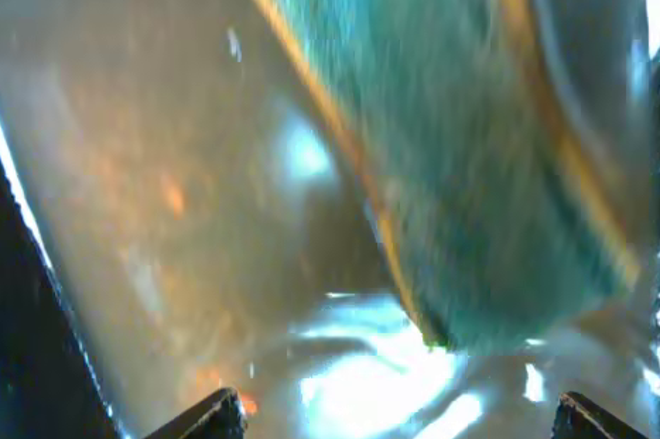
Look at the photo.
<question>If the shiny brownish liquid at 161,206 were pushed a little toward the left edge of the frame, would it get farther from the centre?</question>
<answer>yes</answer>
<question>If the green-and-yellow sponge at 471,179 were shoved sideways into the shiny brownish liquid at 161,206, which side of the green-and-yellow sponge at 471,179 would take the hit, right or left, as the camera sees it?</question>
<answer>left</answer>
